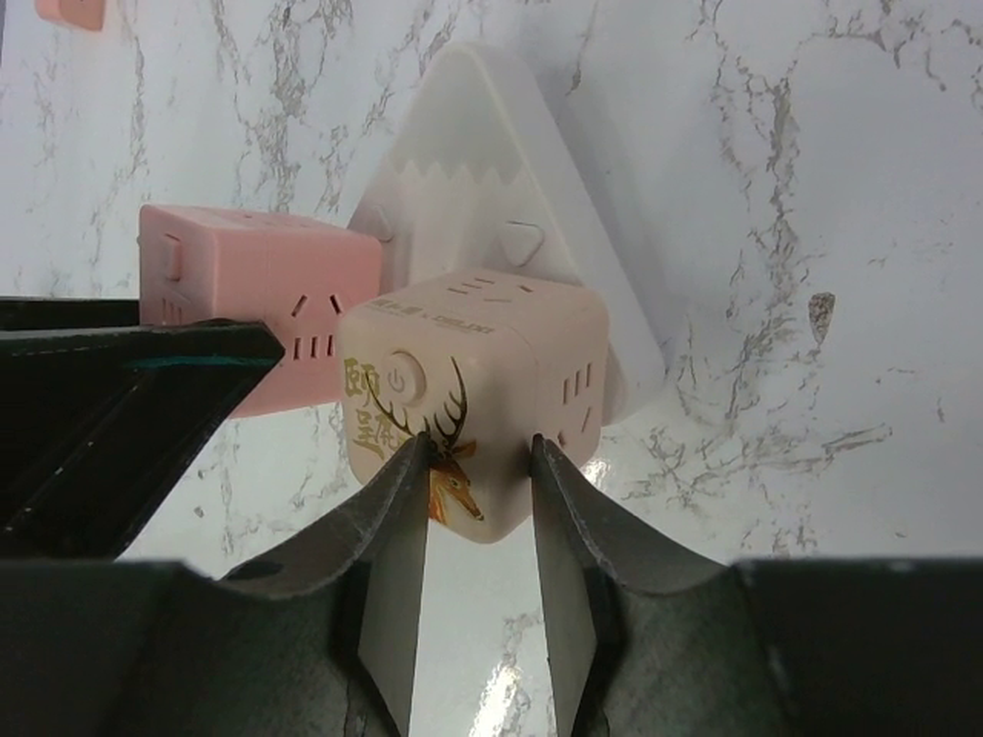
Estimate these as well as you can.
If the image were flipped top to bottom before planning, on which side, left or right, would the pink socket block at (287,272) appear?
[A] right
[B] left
[B] left
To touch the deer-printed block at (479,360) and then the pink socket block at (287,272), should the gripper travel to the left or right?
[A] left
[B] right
[A] left
